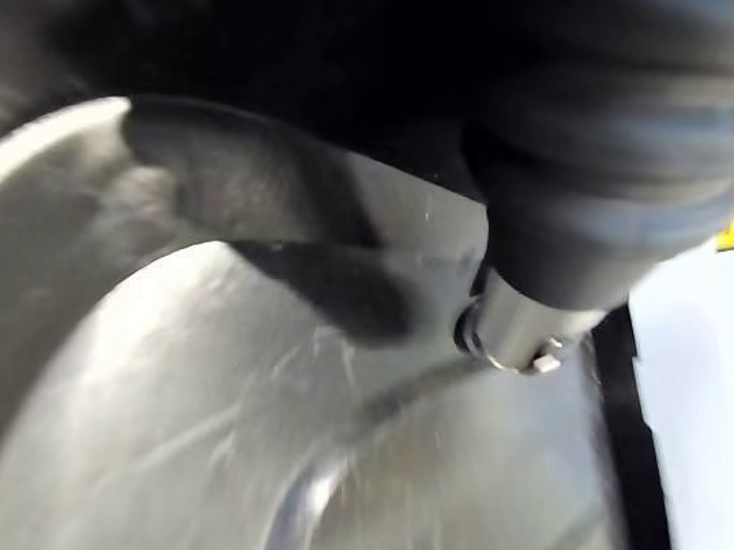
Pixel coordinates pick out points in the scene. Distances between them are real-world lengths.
As the crow flies, the spot at pixel (33,486) to the spot at pixel (655,7) is 13.6 centimeters.
Between the spot at pixel (33,486) and the spot at pixel (655,7), the one that lies farther from the camera is the spot at pixel (33,486).
The distance separating the spot at pixel (101,456) and the spot at pixel (316,451) is roughly 4.9 centimeters.
The spot at pixel (33,278) lies at a distance from the spot at pixel (74,0) of about 5.9 centimeters.
The camera's distance to the spot at pixel (316,451) is greater than its distance to the spot at pixel (594,271) by 3.5 centimeters.
